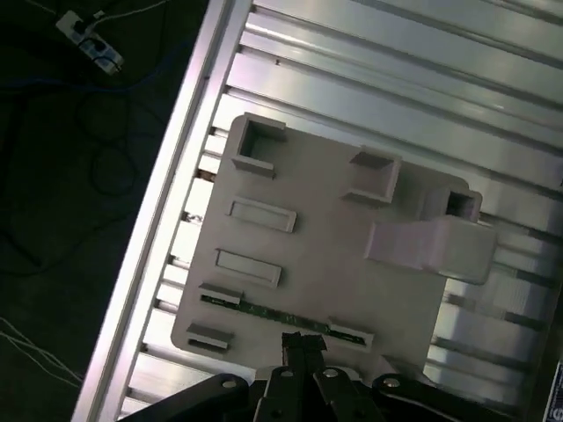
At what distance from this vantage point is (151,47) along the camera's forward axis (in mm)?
1149

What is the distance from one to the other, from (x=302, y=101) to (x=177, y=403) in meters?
0.271

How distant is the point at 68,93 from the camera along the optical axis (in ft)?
3.718

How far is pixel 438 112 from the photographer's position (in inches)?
12.50

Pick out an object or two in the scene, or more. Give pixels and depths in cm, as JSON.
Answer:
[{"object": "grey holder plate", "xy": [325, 256], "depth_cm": 30.0}]

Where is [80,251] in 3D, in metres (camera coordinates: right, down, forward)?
(-0.644, 0.115, 1.116)

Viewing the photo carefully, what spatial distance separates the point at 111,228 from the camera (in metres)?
1.122

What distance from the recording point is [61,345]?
1104mm

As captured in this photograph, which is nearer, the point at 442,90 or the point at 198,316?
the point at 198,316

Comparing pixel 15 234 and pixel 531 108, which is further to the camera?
pixel 15 234

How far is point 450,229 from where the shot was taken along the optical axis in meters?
0.164

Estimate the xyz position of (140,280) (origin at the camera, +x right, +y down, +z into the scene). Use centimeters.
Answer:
(-12.4, 5.6, 30.7)

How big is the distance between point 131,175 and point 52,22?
0.568 metres

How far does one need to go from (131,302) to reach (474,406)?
27.7cm

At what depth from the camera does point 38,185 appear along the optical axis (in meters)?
1.119

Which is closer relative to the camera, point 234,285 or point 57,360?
point 234,285

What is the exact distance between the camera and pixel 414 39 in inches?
12.52

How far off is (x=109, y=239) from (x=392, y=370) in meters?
1.064
